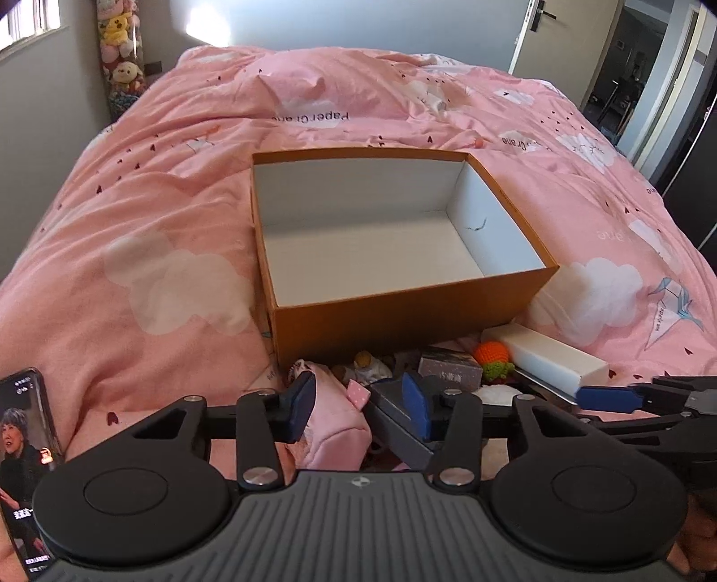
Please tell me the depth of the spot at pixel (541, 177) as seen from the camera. 43.7 centimeters
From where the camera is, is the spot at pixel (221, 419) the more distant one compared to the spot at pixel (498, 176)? no
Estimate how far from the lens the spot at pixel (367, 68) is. 63.3 centimeters
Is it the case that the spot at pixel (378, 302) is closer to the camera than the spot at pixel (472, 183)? yes
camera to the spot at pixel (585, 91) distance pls 166.3 centimeters
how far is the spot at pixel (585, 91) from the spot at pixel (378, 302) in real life 262.2 centimeters
